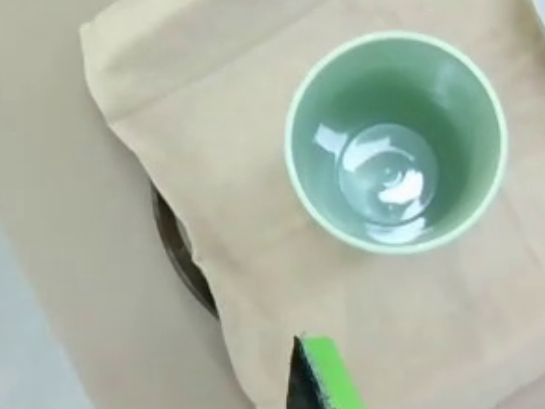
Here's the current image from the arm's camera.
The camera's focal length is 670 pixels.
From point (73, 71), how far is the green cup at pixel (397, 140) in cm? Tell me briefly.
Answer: 23.1 centimetres
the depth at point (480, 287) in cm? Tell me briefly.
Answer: Roughly 40.1 centimetres from the viewpoint.
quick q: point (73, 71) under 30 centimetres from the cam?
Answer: nope
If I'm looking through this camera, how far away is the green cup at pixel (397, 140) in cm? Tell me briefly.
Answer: About 39.9 centimetres from the camera.
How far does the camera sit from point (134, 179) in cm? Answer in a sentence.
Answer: That's 44.7 centimetres.
